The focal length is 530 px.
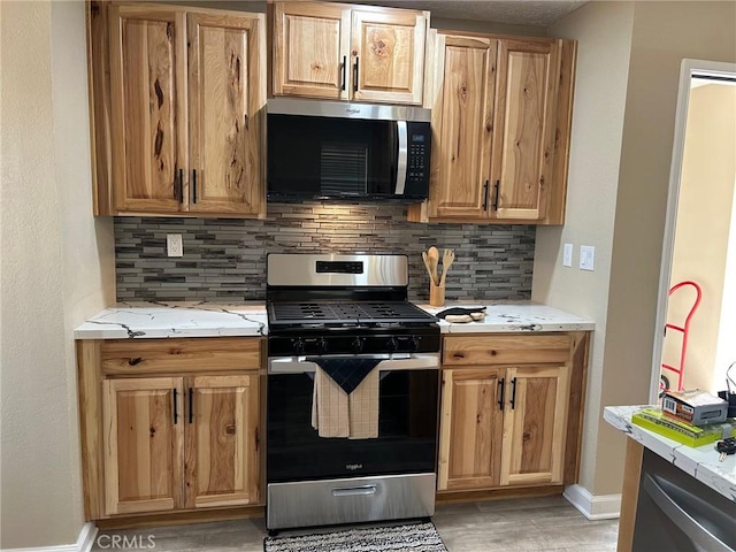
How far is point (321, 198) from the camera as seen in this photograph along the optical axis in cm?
252

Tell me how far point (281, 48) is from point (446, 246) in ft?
4.55

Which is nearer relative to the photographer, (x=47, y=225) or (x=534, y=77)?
(x=47, y=225)

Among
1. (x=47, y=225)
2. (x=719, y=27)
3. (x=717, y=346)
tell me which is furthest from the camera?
(x=717, y=346)

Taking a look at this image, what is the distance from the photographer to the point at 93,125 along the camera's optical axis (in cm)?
234

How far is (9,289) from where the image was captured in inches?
79.0

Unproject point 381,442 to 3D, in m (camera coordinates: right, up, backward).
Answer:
(0.06, -0.77, -2.43)

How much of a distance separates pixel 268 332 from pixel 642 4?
218 centimetres

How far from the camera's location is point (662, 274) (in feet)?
8.16

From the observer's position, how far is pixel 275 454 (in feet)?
7.71

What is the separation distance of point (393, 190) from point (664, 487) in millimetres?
1684

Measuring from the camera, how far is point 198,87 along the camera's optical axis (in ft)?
7.97

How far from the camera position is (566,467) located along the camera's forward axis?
2676 mm

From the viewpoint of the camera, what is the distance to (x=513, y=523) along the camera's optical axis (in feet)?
8.30

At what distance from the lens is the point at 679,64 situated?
93.7 inches

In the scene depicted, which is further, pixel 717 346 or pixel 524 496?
pixel 717 346

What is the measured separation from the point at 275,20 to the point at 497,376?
6.46 ft

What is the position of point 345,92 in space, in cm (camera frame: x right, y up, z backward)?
(-11, 87, -251)

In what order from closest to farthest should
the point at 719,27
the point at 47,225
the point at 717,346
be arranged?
the point at 47,225
the point at 719,27
the point at 717,346

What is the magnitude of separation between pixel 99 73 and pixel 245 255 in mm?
1079

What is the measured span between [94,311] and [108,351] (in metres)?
0.32

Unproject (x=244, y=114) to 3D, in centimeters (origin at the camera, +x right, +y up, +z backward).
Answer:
(-58, 76, -248)
